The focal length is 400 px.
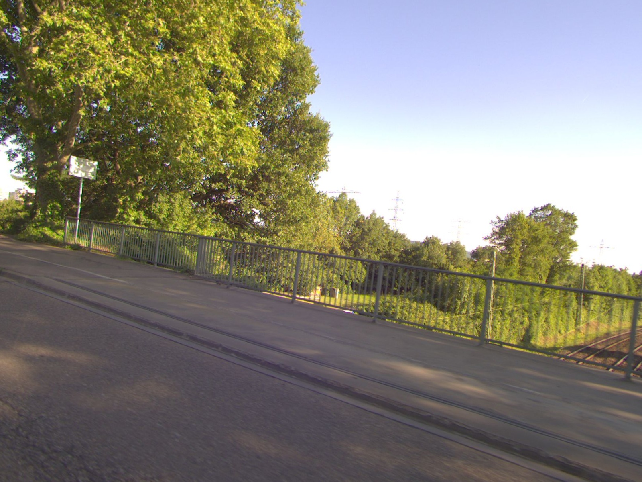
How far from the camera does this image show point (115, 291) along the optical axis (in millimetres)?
8307

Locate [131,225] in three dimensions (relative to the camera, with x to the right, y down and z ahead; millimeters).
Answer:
(-8097, -645, 17234)

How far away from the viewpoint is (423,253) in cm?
7655

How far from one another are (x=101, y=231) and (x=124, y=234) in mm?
4241

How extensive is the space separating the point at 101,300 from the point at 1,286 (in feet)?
8.23

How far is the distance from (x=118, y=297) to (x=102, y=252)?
33.0ft

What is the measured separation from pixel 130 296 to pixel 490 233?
56.8 meters

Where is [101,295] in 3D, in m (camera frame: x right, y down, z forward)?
(-4.27, 1.02, 7.84)

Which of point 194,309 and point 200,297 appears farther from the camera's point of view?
point 200,297

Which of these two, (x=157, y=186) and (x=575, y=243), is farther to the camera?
(x=575, y=243)

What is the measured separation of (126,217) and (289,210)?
10.0 meters

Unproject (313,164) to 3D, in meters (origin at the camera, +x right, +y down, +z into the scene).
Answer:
(-0.50, -5.44, 29.71)

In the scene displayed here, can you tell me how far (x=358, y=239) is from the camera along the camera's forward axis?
61551 mm

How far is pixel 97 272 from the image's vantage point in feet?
35.7

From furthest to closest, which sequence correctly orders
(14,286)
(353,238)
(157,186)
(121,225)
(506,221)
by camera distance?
(353,238), (506,221), (157,186), (121,225), (14,286)

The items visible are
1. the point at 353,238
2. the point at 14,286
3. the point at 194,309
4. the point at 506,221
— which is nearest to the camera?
the point at 194,309

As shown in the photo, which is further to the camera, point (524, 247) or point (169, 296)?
point (524, 247)

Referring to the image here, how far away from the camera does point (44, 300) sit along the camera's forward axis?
7.23 m

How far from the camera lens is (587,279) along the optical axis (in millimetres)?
73691

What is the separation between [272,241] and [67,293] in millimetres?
19965

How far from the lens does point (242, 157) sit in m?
16.6

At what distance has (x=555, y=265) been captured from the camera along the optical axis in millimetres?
61170

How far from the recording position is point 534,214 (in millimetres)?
61320
